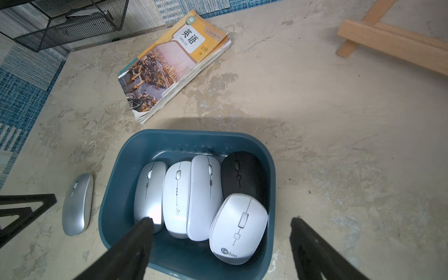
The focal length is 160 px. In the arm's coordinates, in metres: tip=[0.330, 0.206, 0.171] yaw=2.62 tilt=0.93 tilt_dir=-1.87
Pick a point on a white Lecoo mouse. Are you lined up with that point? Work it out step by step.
White Lecoo mouse: at (238, 228)
Going straight down, the gripper lands at: (245, 223)
Gap right in the picture ≈ -0.009 m
Gap up in the picture ≈ -0.005 m
Picture right, in the arm's axes = (cos(yaw), sin(yaw)) = (cos(2.62), sin(2.62)) = (-0.867, 0.498)
Picture up, in the arm's axes = (-sin(yaw), cos(yaw)) = (-0.498, -0.867)
Move = gap right × picture right + gap up × picture up = -0.009 × (-0.867, 0.498) + (-0.005) × (-0.498, -0.867) = (0.010, 0.000) m
New position = tip + move = (0.330, 0.206) + (0.010, 0.000) = (0.340, 0.206) m
Length of the move = √(0.010² + 0.000²) = 0.010 m
Lined up (within 0.02 m)? 0.010 < 0.02, so yes
